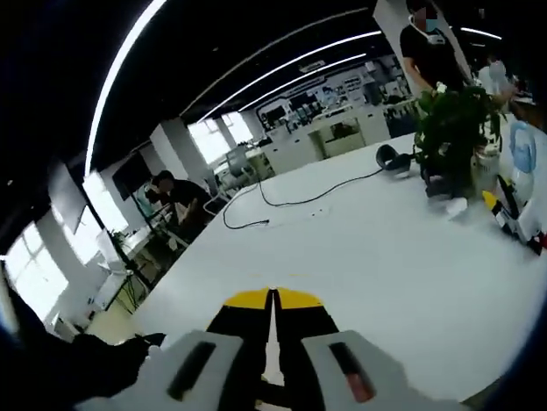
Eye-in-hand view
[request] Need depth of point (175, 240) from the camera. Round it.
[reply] about 95 in
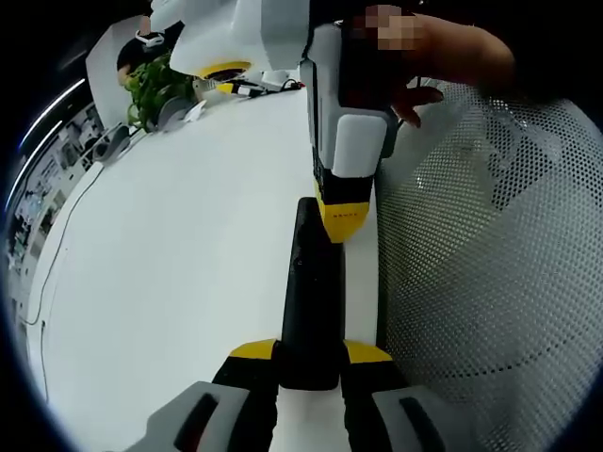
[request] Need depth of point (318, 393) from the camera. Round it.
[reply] about 4 in
